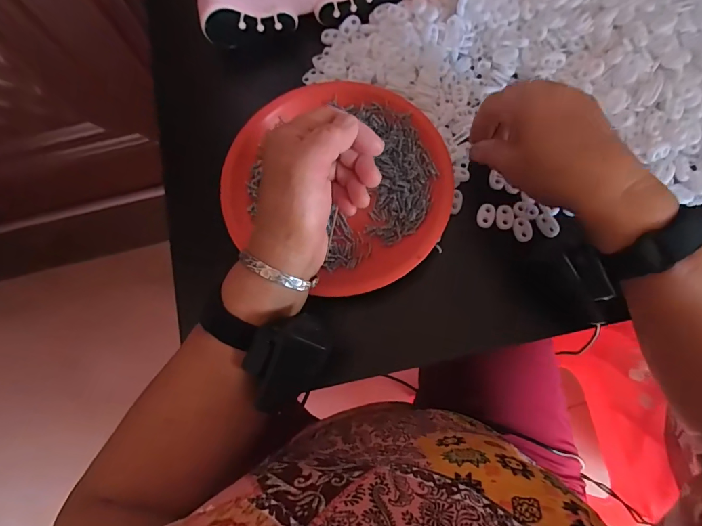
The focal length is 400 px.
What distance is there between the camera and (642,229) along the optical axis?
250mm

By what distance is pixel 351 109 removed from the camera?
1.247 ft

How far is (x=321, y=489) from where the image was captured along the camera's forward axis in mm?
234

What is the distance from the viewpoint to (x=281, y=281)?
10.11 inches

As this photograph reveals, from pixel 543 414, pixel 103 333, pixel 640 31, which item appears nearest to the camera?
pixel 640 31

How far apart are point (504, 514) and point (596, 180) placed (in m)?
0.210

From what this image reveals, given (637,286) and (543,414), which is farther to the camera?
(543,414)

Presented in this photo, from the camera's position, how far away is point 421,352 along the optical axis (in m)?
0.395

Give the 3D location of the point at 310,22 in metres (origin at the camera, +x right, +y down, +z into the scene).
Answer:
(-0.039, -0.238, 0.417)

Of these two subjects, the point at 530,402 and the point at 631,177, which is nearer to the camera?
the point at 631,177

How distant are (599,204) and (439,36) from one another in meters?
0.230

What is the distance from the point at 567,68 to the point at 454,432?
1.104 ft

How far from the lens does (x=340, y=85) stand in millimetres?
378

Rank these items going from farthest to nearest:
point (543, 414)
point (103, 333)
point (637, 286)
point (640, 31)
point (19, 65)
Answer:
point (103, 333)
point (19, 65)
point (543, 414)
point (640, 31)
point (637, 286)

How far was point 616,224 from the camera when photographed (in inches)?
10.14

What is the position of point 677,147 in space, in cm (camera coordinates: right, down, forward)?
(28.7, -10.1, 34.7)

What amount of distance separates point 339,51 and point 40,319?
1484 mm

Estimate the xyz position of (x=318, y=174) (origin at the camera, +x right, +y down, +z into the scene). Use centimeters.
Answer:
(-1.9, -5.2, 24.6)

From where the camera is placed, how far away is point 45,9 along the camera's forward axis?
686 mm

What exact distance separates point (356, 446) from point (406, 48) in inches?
14.00

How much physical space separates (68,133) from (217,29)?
2.569 ft

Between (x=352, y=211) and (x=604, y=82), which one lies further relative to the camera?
(x=604, y=82)

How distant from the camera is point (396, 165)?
36.8 centimetres
